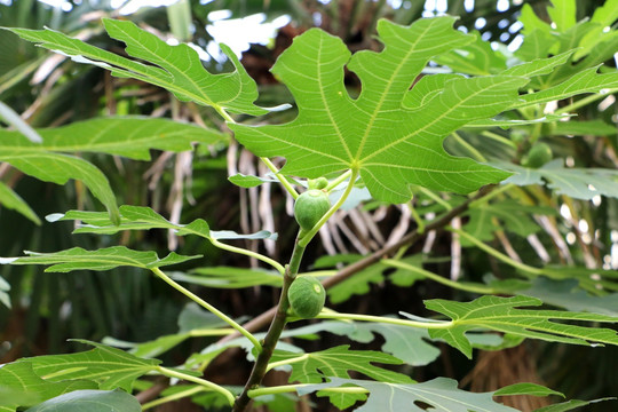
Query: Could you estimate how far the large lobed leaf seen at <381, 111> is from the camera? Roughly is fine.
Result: 0.67 m
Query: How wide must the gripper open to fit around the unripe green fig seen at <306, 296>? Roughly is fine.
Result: 0.03 m
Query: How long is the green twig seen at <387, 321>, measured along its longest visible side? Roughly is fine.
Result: 0.10 m
